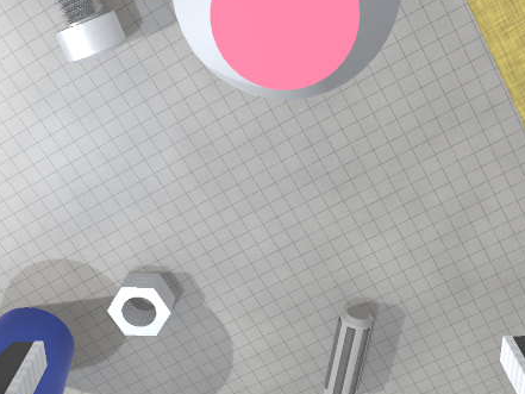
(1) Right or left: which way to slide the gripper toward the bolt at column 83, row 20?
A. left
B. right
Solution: A. left
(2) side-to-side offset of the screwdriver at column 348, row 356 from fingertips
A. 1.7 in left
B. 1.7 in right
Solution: B. 1.7 in right
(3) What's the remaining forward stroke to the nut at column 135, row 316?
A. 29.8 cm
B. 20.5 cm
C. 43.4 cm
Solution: B. 20.5 cm
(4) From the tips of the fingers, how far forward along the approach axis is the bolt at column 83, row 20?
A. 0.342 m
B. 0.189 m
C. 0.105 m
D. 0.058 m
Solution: B. 0.189 m
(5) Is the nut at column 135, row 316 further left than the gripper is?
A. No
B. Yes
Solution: B. Yes
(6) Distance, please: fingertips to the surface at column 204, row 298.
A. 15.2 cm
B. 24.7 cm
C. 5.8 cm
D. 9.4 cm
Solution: B. 24.7 cm
